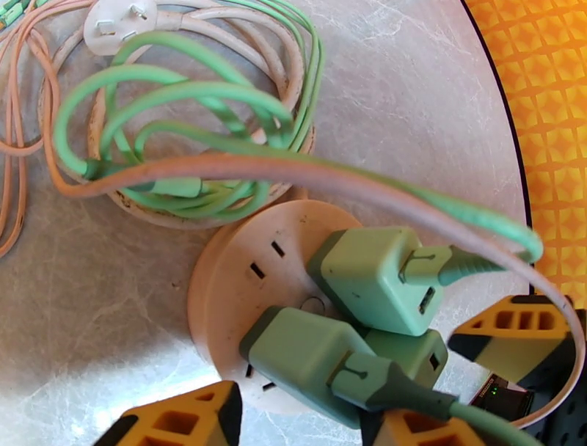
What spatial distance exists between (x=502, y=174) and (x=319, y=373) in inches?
16.42

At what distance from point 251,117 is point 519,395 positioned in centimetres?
44.0

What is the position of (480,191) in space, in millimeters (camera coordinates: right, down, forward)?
(212, -50, 302)

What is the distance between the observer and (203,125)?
0.14 metres

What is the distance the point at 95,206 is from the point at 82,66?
7.2cm

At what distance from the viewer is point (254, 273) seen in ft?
0.38

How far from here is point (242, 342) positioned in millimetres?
111

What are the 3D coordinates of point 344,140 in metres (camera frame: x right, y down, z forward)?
(0.031, -0.060, 0.187)

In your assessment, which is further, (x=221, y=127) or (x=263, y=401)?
(x=221, y=127)

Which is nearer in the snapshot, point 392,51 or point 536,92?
point 392,51

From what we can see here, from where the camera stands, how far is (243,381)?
11.3 cm

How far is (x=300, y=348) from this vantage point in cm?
8.9

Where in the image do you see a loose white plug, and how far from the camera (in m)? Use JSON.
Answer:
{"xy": [117, 17], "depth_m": 0.091}

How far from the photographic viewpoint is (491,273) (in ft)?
1.04

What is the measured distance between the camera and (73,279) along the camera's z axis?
0.10 m

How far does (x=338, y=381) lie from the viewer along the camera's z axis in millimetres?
81

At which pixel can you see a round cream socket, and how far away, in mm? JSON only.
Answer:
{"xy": [235, 286], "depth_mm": 112}

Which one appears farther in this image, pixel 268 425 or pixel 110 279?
pixel 268 425
